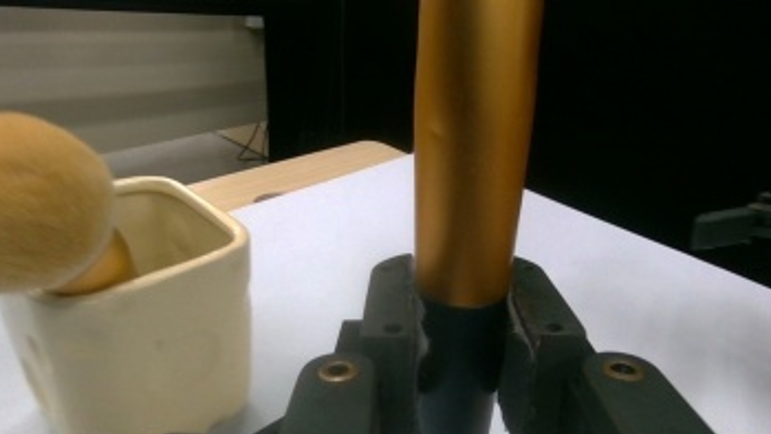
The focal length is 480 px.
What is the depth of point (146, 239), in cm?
24.0
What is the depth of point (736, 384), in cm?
35.1
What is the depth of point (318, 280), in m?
0.368
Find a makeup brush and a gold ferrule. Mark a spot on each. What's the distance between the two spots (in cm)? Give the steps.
Makeup brush: pixel (29, 236), depth ~ 11.3 cm
Gold ferrule: pixel (481, 126), depth ~ 6.5 cm
Offset in the image plane ~ 10.1 cm
Depth offset = 11.3 - 6.5 = 4.8 cm
Straight-line distance = sqrt(offset in the image plane**2 + depth offset**2) = sqrt(10.1**2 + 4.8**2) = 11.2 cm
